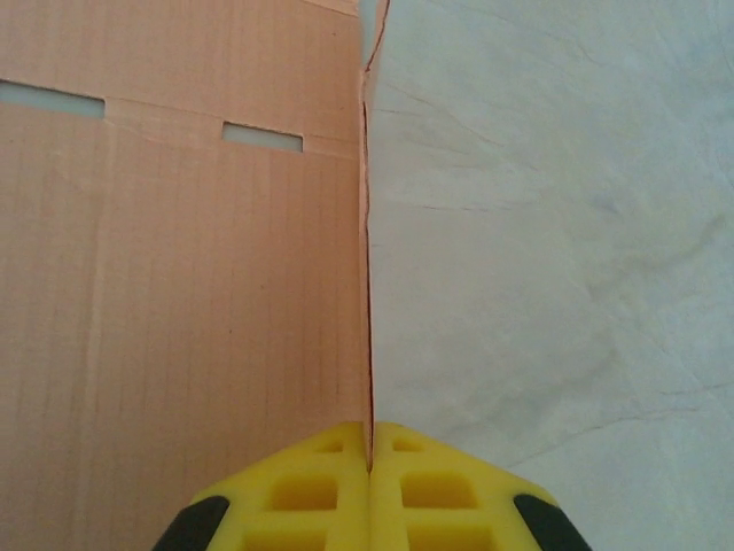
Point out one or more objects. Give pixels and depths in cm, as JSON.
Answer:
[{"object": "paper box", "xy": [172, 287], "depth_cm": 9.9}]

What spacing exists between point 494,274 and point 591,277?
0.138 feet

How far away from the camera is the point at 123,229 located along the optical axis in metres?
0.096

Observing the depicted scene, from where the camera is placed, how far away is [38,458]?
0.085 m

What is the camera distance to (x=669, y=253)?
0.570 ft

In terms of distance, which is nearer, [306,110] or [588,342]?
[306,110]

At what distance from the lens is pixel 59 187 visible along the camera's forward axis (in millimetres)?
93

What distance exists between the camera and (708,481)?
0.531ft

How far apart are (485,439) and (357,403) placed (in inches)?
1.62

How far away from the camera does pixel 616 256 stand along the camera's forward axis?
0.527ft

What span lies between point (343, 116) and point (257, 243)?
44mm

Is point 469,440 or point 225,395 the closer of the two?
point 225,395

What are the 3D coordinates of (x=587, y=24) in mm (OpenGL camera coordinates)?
(89, 99, -175)

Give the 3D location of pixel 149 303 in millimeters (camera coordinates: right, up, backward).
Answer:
(-45, -6, -96)

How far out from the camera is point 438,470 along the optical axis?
0.234 ft

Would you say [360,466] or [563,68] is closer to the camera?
[360,466]

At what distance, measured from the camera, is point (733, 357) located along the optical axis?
0.590ft

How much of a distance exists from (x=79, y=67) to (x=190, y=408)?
7.8 cm
